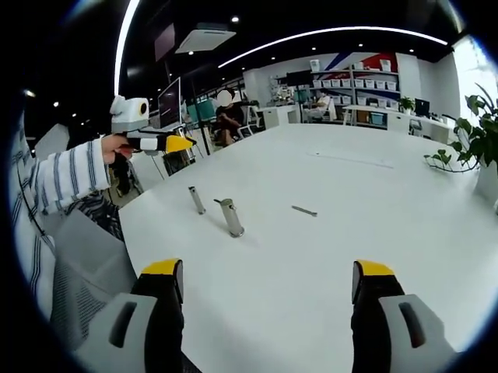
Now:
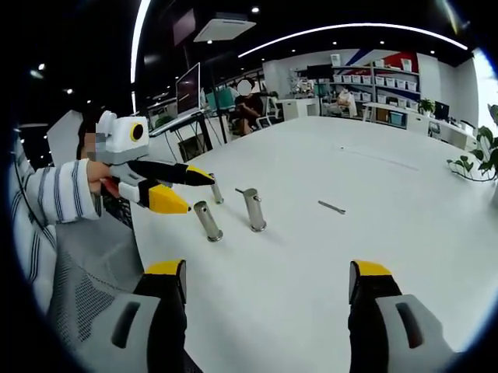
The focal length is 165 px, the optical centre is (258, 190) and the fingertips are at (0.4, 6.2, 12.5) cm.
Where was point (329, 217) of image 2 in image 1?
[304, 220]
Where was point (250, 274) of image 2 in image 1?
[230, 275]
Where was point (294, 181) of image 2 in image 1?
[270, 189]
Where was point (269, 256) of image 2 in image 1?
[247, 258]
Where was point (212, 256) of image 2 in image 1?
[197, 261]
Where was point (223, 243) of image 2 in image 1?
[206, 249]
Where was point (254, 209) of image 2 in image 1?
[231, 217]
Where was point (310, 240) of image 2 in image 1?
[285, 242]
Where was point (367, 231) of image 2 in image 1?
[341, 231]
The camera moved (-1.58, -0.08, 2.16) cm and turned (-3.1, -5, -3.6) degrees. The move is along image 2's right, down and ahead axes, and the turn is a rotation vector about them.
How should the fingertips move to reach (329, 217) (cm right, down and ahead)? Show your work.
Match in image 1: (304, 220)
Lens distortion: too large to triangulate
Depth by eye ≈ 23.8 cm
Right of the camera ≈ 11.0 cm
Down from the camera ≈ 4.2 cm
From the fingertips = (right, down, depth) - fingertips = (11.0, 4.2, 23.8) - (0.4, 6.2, 12.5) = (10.6, -2.0, 11.3) cm
Between the fingers? no
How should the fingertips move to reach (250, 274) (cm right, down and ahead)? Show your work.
Match in image 1: (230, 275)
Lens distortion: too large to triangulate
Depth by eye ≈ 18.1 cm
Right of the camera ≈ -1.1 cm
Down from the camera ≈ 10.3 cm
From the fingertips = (right, down, depth) - fingertips = (-1.1, 10.3, 18.1) - (0.4, 6.2, 12.5) = (-1.5, 4.1, 5.6) cm
Between the fingers? no
